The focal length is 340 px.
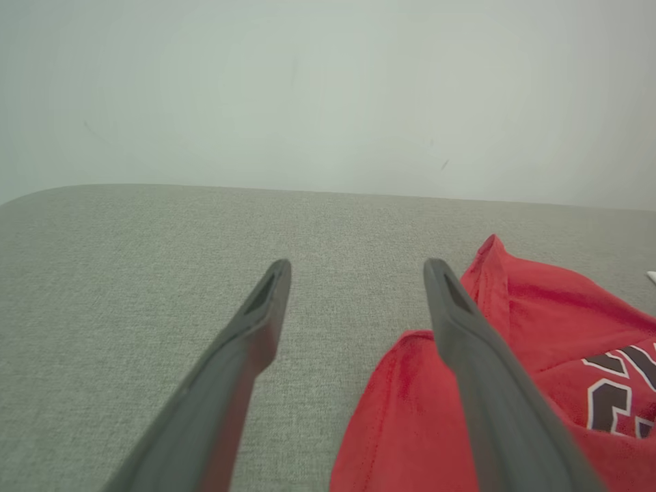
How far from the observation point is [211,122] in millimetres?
547

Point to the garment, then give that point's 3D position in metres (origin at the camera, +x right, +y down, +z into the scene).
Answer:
[565,387], at (0.137, 0.082, 0.172)

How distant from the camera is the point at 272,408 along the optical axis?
0.17 meters

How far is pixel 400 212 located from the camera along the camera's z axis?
381 mm

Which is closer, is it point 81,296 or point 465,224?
point 81,296

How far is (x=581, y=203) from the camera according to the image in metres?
0.63

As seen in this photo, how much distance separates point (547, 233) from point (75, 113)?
692 mm

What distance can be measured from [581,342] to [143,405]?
0.27 m

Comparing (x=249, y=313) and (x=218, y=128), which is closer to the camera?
(x=249, y=313)

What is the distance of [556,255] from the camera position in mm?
311

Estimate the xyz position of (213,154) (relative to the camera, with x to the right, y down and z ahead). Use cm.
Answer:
(-18.9, -15.3, 57.1)

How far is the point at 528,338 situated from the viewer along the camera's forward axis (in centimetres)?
20.4

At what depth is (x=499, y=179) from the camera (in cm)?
60.7

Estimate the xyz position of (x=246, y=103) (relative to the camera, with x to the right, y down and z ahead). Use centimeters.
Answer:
(-12.7, -22.5, 53.6)

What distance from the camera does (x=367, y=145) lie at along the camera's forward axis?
1.877 feet

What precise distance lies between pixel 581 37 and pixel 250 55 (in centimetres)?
53.1

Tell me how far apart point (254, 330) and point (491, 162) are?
0.63 m
